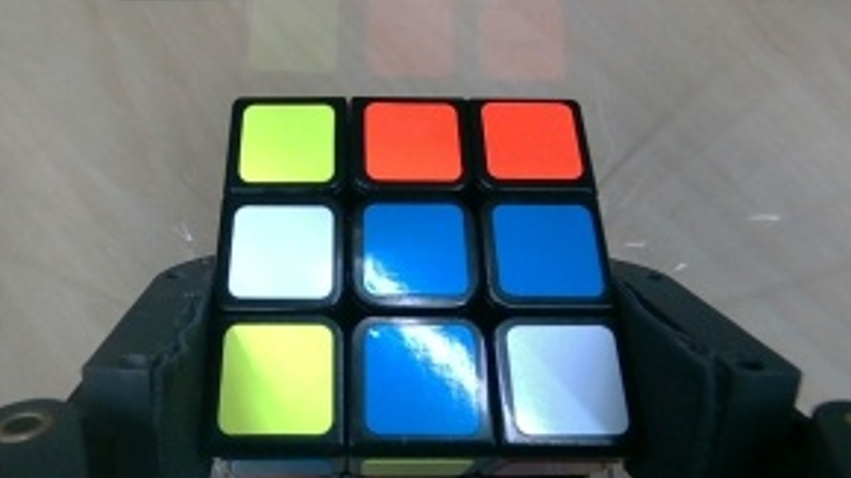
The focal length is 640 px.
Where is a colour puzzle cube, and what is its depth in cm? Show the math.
Location: (415, 268)
Edges: (218, 299), (611, 299)
Size in the image = 611 - 218 = 393 px
True size: about 5.5 cm
Depth = focal length * true size / size in the image = 640 * 5.5 / 393 = 9.0 cm
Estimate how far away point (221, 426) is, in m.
0.082
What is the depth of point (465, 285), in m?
0.090
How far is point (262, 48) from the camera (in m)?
0.195
